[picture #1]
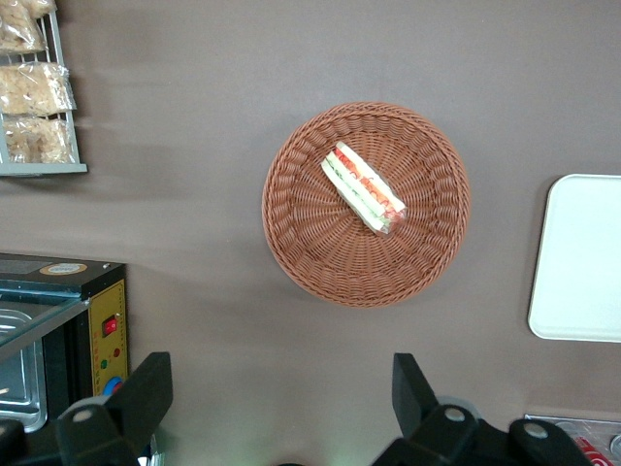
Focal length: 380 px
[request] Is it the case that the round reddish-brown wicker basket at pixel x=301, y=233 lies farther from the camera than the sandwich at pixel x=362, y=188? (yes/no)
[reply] yes
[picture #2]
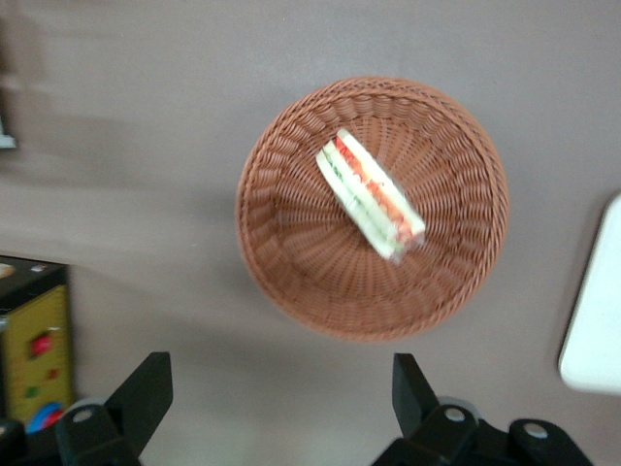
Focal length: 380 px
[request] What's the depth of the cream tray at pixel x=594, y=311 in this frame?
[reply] 18.7 inches
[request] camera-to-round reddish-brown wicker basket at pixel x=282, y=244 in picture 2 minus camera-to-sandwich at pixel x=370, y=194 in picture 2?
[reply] 4.2 inches
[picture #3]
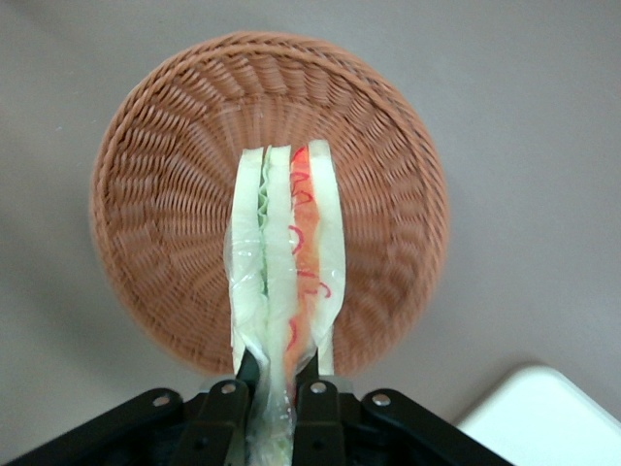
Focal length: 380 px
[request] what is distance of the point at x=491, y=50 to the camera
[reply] 12.3 inches
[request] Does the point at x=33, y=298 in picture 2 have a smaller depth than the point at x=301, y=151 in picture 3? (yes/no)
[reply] no
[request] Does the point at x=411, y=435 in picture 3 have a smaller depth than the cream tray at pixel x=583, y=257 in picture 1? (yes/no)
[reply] yes
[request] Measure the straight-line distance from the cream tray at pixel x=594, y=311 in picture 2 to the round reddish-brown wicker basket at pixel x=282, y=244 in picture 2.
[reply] 16.0 inches
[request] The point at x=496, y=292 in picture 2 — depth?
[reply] 18.8 inches
